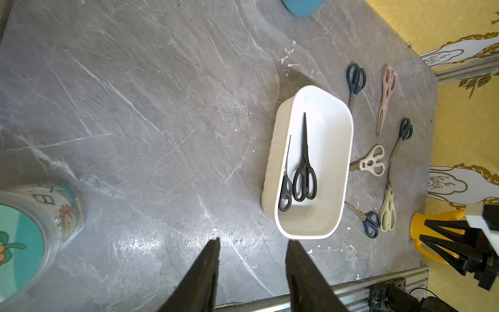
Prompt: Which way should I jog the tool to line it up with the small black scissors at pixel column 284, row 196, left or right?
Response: Right

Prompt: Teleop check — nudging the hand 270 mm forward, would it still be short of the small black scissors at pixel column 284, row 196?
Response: No

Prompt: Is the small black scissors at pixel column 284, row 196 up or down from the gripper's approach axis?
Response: Down

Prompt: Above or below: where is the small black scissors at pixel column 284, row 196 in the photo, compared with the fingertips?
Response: Above

